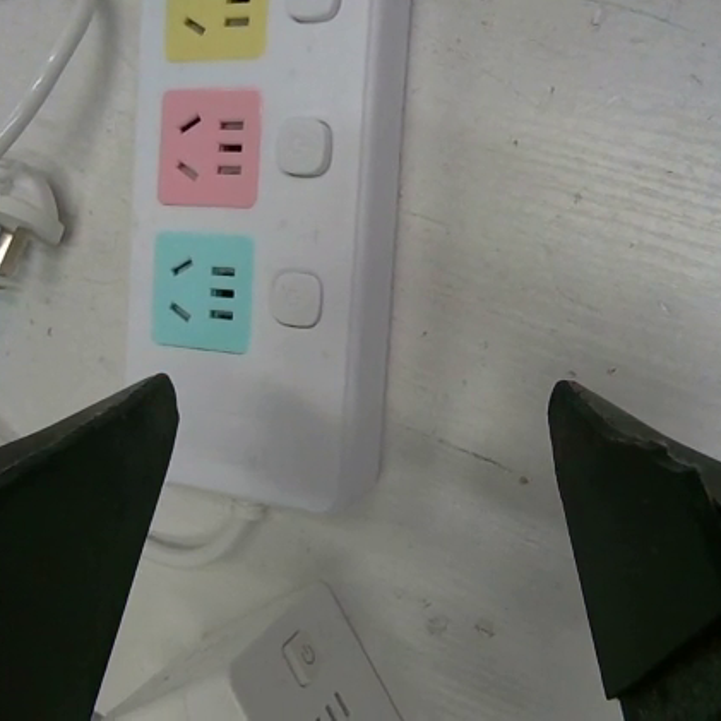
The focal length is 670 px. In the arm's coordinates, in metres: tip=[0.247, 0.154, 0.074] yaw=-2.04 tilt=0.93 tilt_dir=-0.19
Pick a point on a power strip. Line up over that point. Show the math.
Power strip: pixel (276, 11)
Spot straight below the gripper: (436, 372)
Error right in the image ≈ -0.036 m
Error up in the image ≈ 0.102 m
Image right, in the arm's axes = (cos(yaw), sin(yaw)) = (cos(-2.04), sin(-2.04)) = (-0.452, -0.892)
Image up, in the arm's axes = (-sin(yaw), cos(yaw)) = (0.892, -0.452)
Move = error right · image right + error up · image up = -0.036 · (-0.452, -0.892) + 0.102 · (0.892, -0.452) = (0.107, -0.014) m
New position = tip + move = (0.247, 0.154) + (0.107, -0.014) = (0.354, 0.140) m
Distance to move = √(0.107² + (-0.014)²) = 0.108 m
Already lined up (within 0.02 m)? 0.108 ≥ 0.02, so no
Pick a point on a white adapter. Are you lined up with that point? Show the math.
White adapter: pixel (291, 661)
Spot straight below the gripper: (436, 372)
Error right in the image ≈ -0.032 m
Error up in the image ≈ -0.079 m
Image right, in the arm's axes = (cos(yaw), sin(yaw)) = (cos(-2.04), sin(-2.04)) = (-0.452, -0.892)
Image up, in the arm's axes = (-sin(yaw), cos(yaw)) = (0.892, -0.452)
Move = error right · image right + error up · image up = -0.032 · (-0.452, -0.892) + (-0.079) · (0.892, -0.452) = (-0.056, 0.064) m
New position = tip + move = (0.247, 0.154) + (-0.056, 0.064) = (0.191, 0.218) m
Distance to move = √((-0.056)² + 0.064²) = 0.085 m
Lined up (within 0.02 m)? 0.085 ≥ 0.02, so no
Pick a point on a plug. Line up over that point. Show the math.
Plug: pixel (14, 199)
Spot straight below the gripper: (436, 372)
Error right in the image ≈ -0.142 m
Error up in the image ≈ 0.056 m
Image right, in the arm's axes = (cos(yaw), sin(yaw)) = (cos(-2.04), sin(-2.04)) = (-0.452, -0.892)
Image up, in the arm's axes = (-sin(yaw), cos(yaw)) = (0.892, -0.452)
Move = error right · image right + error up · image up = -0.142 · (-0.452, -0.892) + 0.056 · (0.892, -0.452) = (0.114, 0.101) m
New position = tip + move = (0.247, 0.154) + (0.114, 0.101) = (0.361, 0.255) m
Distance to move = √(0.114² + 0.101²) = 0.152 m
Already lined up (within 0.02 m)? 0.152 ≥ 0.02, so no
